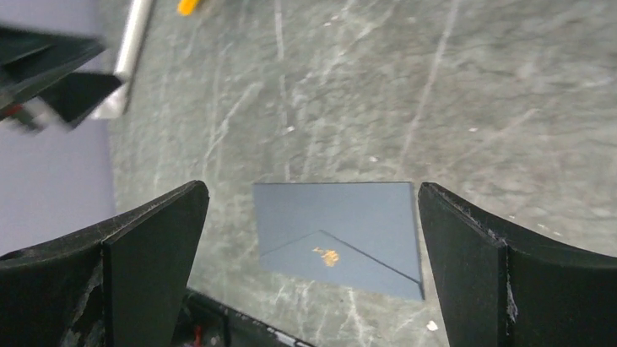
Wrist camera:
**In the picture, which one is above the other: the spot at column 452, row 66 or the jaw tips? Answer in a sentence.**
The spot at column 452, row 66 appears above the jaw tips in the picture.

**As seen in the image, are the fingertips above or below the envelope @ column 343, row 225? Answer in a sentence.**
The fingertips appear above the envelope @ column 343, row 225 in the image.

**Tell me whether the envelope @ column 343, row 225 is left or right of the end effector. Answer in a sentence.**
To reach the envelope @ column 343, row 225, the hand has to go right.

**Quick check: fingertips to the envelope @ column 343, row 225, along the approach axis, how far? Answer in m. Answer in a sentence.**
In the gripper's forward direction, the gap from the tips to the envelope @ column 343, row 225 measures 0.10 m.

